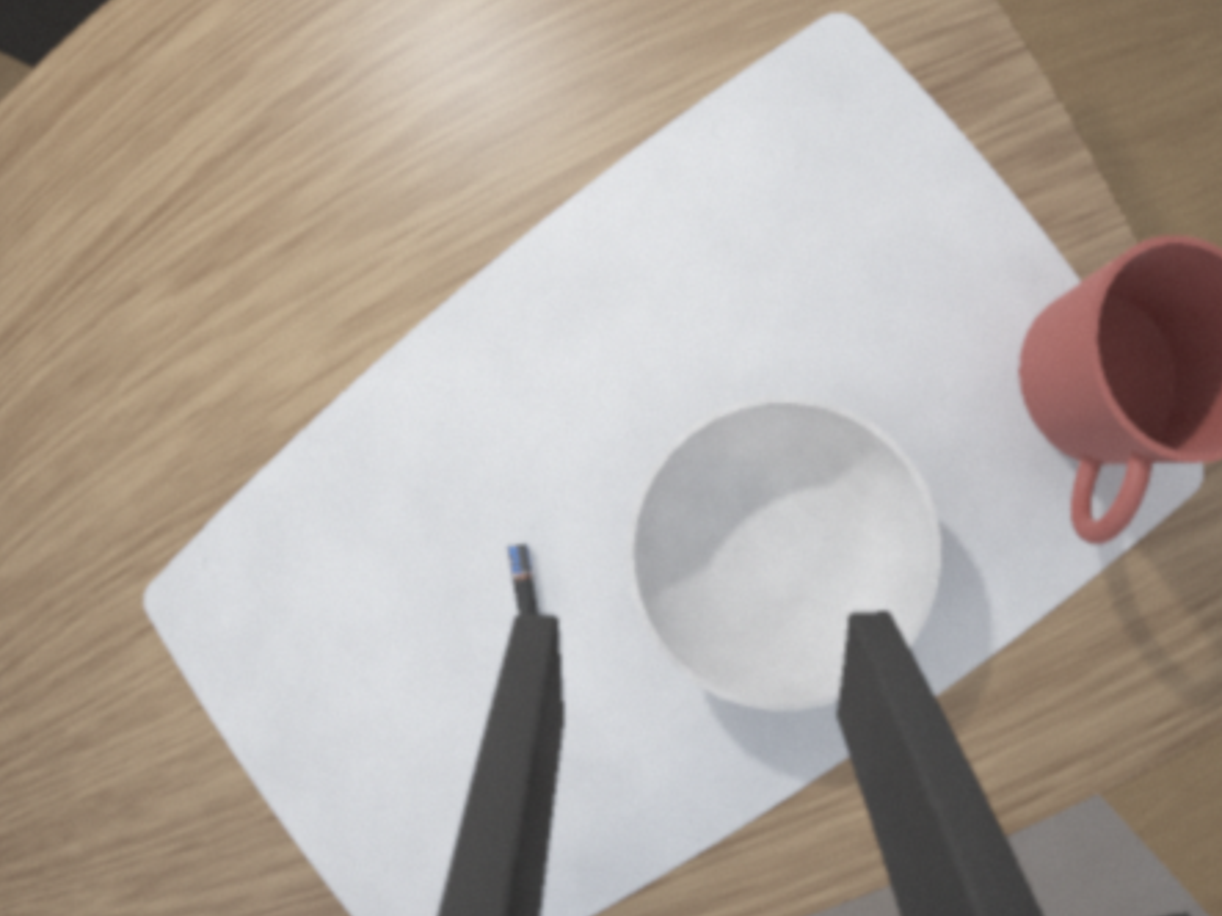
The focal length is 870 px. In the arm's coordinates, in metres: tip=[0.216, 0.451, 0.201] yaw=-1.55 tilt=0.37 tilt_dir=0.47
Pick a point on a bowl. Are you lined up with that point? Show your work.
Bowl: pixel (779, 547)
Where the gripper would land: (756, 547)
Offset right in the picture: about 0.010 m
Offset up in the picture: about 0.000 m
Picture right, in the arm's axes = (cos(yaw), sin(yaw)) = (cos(-1.55), sin(-1.55)) = (0.021, -1.000)
Picture up, in the arm's axes = (-sin(yaw), cos(yaw)) = (1.000, 0.021)
Move = offset right * picture right + offset up * picture up = 0.010 * (0.021, -1.000) + 0.000 * (1.000, 0.021) = (0.000, -0.010) m
Target = tip + move = (0.216, 0.451) + (0.000, -0.010) = (0.216, 0.441) m
Distance to move = sqrt(0.000^2 + (-0.010)^2) = 0.010 m
Lined up (within 0.02 m)? 0.010 < 0.02, so yes
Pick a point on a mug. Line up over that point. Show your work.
Mug: pixel (1157, 362)
Where the gripper would land: (756, 547)
Offset right in the picture: about 0.192 m
Offset up in the picture: about 0.087 m
Picture right, in the arm's axes = (cos(yaw), sin(yaw)) = (cos(-1.55), sin(-1.55)) = (0.021, -1.000)
Picture up, in the arm's axes = (-sin(yaw), cos(yaw)) = (1.000, 0.021)
Move = offset right * picture right + offset up * picture up = 0.192 * (0.021, -1.000) + 0.087 * (1.000, 0.021) = (0.091, -0.190) m
Target = tip + move = (0.216, 0.451) + (0.091, -0.190) = (0.307, 0.261) m
Distance to move = sqrt(0.091^2 + (-0.190)^2) = 0.211 m
Lined up to begin with (within 0.02 m)? 0.211 >= 0.02, so no
